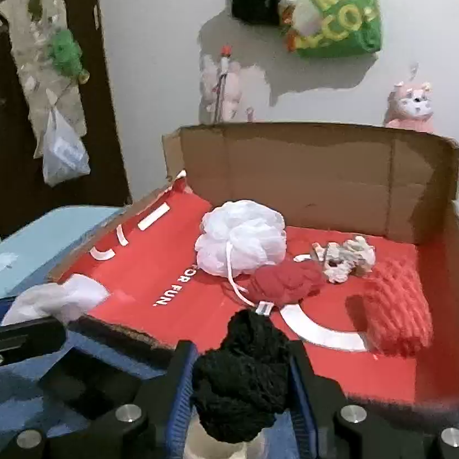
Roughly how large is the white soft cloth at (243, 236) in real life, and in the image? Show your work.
Physical size ≈ 9.3 cm
Endpoints: (195, 243), (284, 231)
Apparent size = sqrt((284 - 195)^2 + (243 - 231)^2) = 90 px
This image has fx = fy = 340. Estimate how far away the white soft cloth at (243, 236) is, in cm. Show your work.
Depth = focal length * physical size / apparent size = 340 * 9.3 / 90 = 35.1 cm
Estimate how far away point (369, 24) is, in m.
0.830
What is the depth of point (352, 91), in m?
1.088
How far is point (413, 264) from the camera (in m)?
0.348
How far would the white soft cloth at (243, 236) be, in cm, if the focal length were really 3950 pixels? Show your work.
Depth = focal length * physical size / apparent size = 3950 * 9.3 / 90 = 408.2 cm
